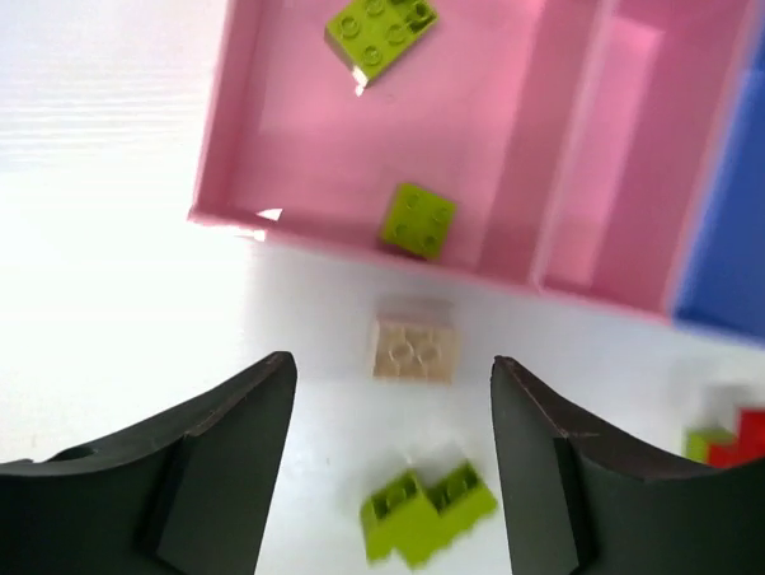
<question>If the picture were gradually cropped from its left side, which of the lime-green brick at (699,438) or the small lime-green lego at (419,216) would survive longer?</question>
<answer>The lime-green brick.</answer>
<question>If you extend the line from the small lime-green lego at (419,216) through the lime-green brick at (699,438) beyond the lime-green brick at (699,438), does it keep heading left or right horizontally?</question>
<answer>Right.</answer>
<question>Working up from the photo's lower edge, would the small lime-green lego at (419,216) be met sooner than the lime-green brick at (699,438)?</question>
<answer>No.</answer>
